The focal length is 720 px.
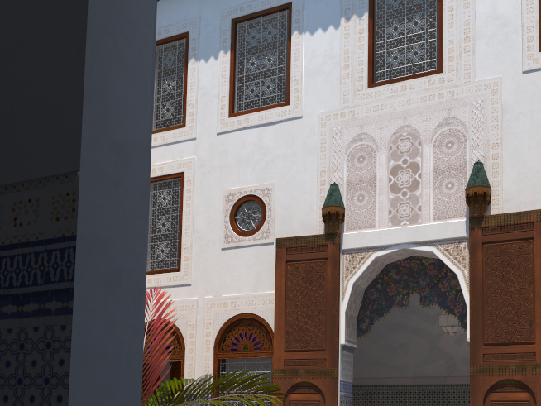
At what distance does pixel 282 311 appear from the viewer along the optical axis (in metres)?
6.11

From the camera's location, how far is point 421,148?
603 cm

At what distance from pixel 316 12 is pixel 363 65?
752 mm

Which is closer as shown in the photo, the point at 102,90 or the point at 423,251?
the point at 102,90

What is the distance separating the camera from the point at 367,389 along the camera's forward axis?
803cm

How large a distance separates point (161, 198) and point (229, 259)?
41.9 inches

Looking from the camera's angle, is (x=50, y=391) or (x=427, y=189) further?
(x=427, y=189)

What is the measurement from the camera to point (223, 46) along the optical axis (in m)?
7.33

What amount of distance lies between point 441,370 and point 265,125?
324cm

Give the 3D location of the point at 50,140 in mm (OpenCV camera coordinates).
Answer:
(-368, -99, 1271)

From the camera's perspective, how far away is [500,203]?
18.3 feet

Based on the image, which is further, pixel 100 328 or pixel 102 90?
pixel 102 90

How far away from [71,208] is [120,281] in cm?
22

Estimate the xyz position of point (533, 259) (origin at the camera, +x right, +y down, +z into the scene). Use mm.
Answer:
(1918, 401, 5277)

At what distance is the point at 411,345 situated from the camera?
7937mm

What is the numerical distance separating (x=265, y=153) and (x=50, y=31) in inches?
214

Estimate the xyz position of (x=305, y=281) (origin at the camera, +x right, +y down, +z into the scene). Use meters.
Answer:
(0.30, 0.65, 6.11)

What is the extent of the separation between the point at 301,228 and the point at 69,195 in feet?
17.0

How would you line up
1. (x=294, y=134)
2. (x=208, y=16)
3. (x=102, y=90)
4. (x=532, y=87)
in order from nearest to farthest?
(x=102, y=90) < (x=532, y=87) < (x=294, y=134) < (x=208, y=16)

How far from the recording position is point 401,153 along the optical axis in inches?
240

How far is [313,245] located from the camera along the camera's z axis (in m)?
6.18

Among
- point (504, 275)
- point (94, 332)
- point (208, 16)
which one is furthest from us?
point (208, 16)

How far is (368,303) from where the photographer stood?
6.16 m
